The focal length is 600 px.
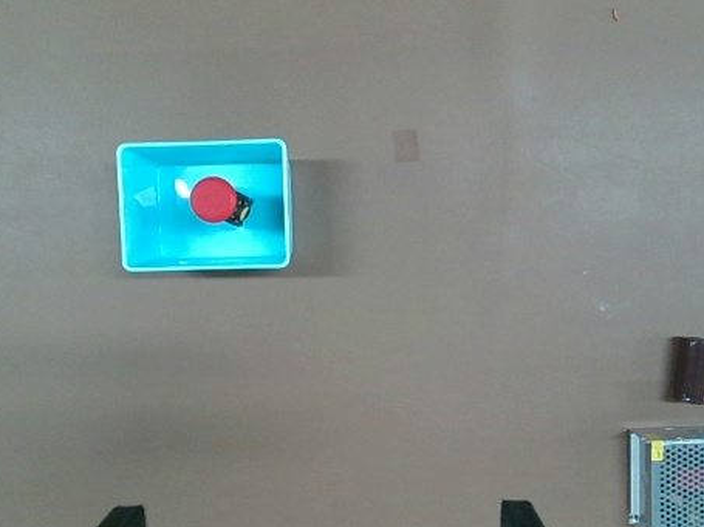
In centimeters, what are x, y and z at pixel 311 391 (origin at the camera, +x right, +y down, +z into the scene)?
(-3.9, 12.6, 58.4)

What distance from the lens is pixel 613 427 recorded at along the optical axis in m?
0.576

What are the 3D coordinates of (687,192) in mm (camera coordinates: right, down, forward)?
(322, -68, 567)

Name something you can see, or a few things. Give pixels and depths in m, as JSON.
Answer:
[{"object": "box", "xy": [144, 224], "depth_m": 0.553}, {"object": "button", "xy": [214, 197], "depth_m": 0.503}]

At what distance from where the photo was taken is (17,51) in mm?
585

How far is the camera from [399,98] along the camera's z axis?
57.4 cm

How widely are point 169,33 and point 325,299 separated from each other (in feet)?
0.960

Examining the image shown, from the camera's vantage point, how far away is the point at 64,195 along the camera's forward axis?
0.588 meters

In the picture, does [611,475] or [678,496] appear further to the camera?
[611,475]

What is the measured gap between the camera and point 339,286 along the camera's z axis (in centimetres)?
58.1

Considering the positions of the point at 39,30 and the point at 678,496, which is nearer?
the point at 678,496

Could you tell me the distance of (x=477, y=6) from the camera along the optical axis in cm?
56.9

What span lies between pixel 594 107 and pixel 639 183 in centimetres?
8.4

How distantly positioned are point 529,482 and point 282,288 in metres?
0.311

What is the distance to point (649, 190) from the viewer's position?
1.865 feet

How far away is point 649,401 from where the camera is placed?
574 mm

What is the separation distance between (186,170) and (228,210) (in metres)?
0.105
